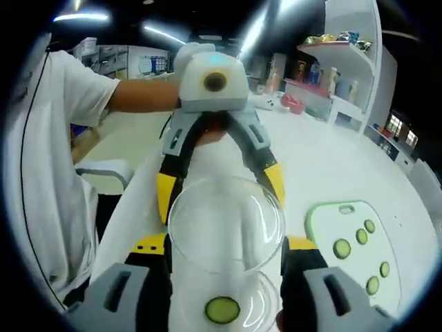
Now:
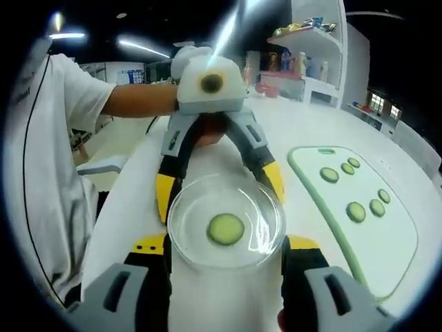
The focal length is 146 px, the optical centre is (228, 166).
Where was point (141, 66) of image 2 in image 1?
[165, 53]
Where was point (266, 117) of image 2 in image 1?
[289, 145]
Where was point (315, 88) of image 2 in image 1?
[342, 110]
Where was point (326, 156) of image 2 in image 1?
[345, 217]
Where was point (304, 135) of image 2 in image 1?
[327, 181]
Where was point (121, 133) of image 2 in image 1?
[136, 118]
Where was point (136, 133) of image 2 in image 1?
[151, 121]
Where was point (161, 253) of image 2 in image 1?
on the gripper
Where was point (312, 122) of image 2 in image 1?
[337, 158]
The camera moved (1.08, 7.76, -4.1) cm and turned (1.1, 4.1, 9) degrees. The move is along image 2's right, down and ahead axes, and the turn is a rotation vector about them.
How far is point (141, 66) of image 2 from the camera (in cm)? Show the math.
Same point in image 1: (165, 53)
Lens distortion: too large to triangulate
Depth ≈ 444.6 cm
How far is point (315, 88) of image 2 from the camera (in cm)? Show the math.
Same point in image 1: (342, 110)
Lens distortion: too large to triangulate
Depth ≈ 69.8 cm
